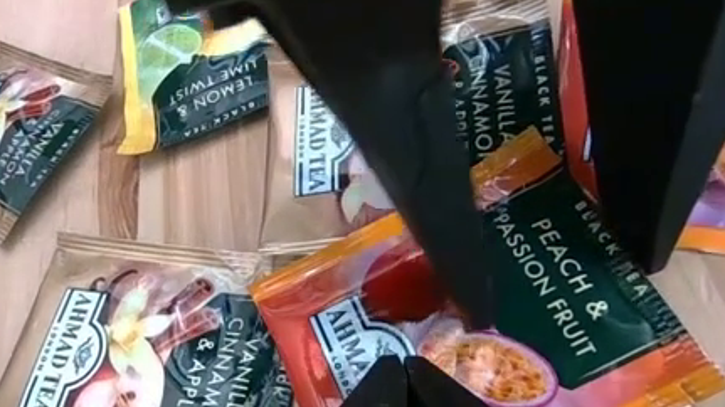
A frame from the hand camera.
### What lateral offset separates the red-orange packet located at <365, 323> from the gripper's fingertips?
Left 0.9 cm

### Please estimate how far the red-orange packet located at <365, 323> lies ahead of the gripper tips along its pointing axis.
Around 1.4 cm

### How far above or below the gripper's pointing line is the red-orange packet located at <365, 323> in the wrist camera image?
Up 0.5 cm

